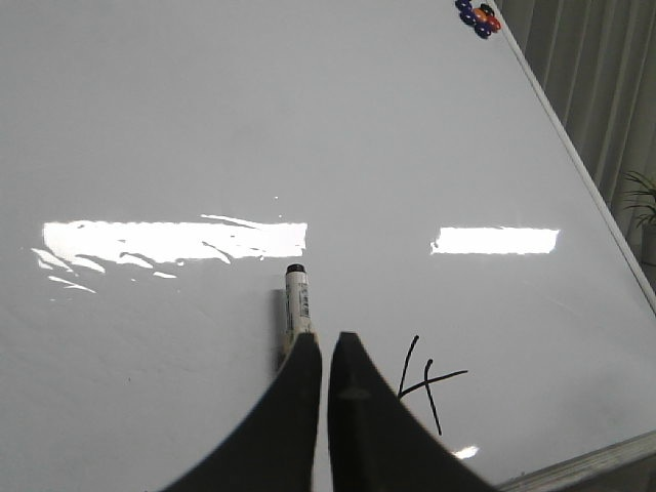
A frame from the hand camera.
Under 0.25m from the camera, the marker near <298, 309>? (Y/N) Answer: N
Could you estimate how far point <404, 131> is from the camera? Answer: about 0.506m
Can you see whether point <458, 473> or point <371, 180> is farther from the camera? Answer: point <371, 180>
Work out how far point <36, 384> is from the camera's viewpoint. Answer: about 0.249m
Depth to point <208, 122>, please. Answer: about 0.386m
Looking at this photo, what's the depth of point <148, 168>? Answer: about 0.339m
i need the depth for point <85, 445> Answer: about 0.249m
